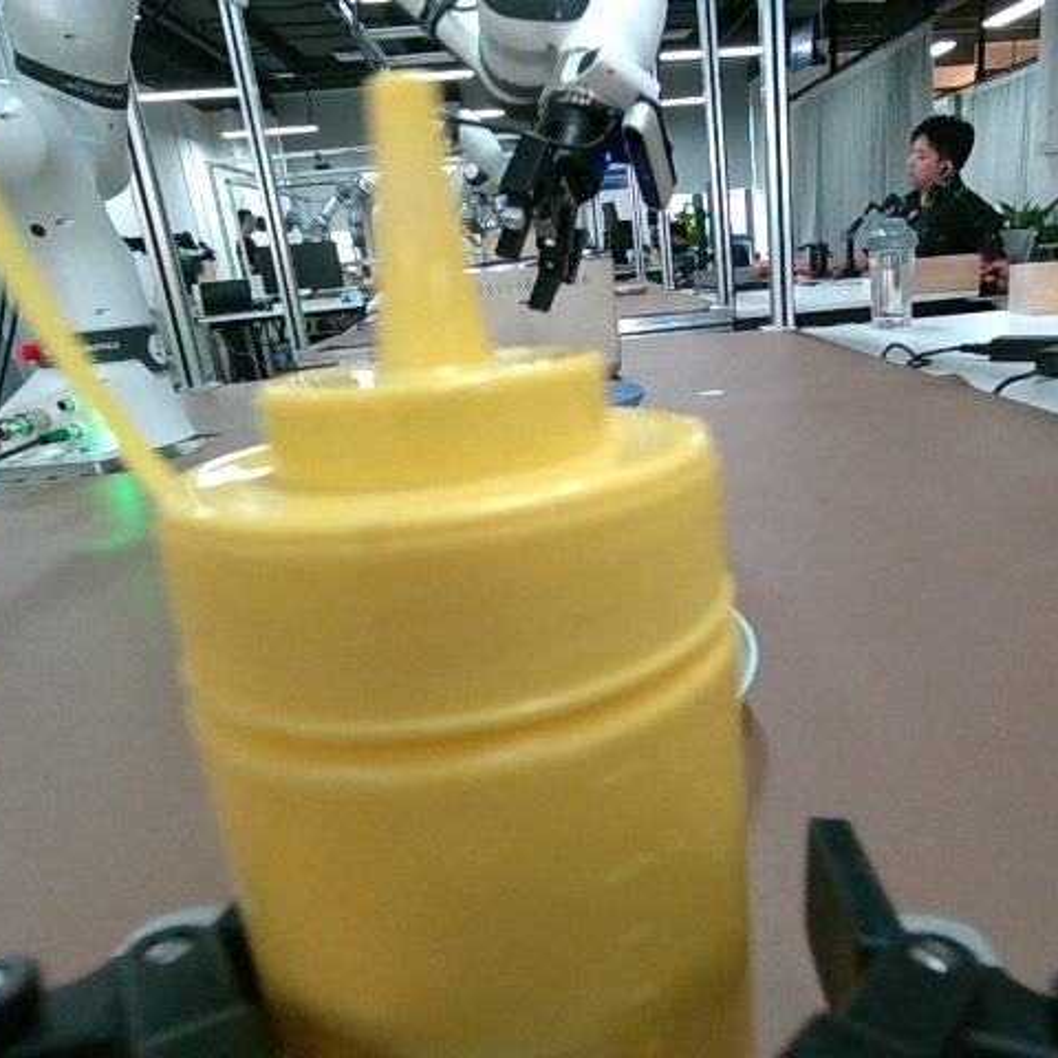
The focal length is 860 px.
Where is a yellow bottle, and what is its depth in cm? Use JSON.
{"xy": [450, 596], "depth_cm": 7.7}
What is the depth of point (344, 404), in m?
0.08
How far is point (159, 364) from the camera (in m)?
1.04
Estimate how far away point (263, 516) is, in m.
0.08
